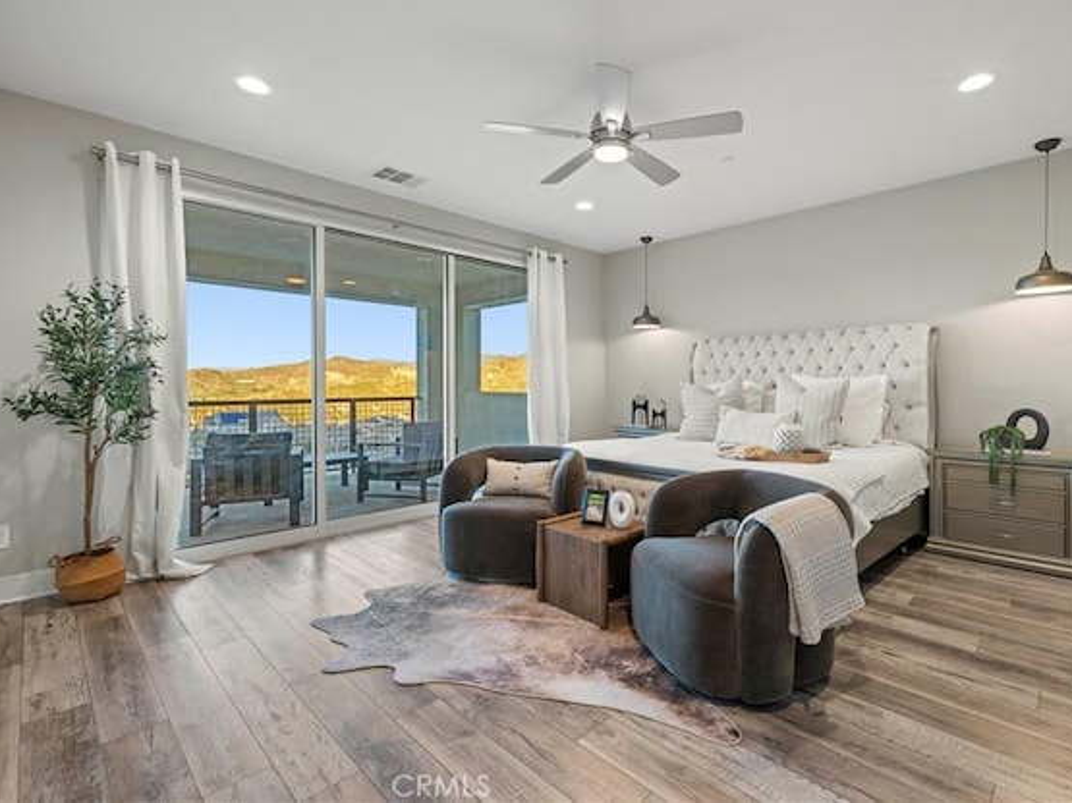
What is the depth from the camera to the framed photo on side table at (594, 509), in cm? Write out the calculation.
Edges: (595, 487), (595, 525)
Physical size across the view ≈ 20.8 cm
Size in pixels = 525 − 487 = 38 px
Focal length ≈ 540 px
Depth = focal length × physical size / size in pixels = 540 × 20.8 / 38 = 295.6 cm
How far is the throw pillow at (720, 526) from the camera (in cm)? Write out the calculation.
Edges: (700, 529), (738, 530)
Physical size across the view ≈ 20.1 cm
Size in pixels = √((738 − 700)² + (530 − 529)²) = 38 px
Depth = focal length × physical size / size in pixels = 540 × 20.1 / 38 = 285.6 cm
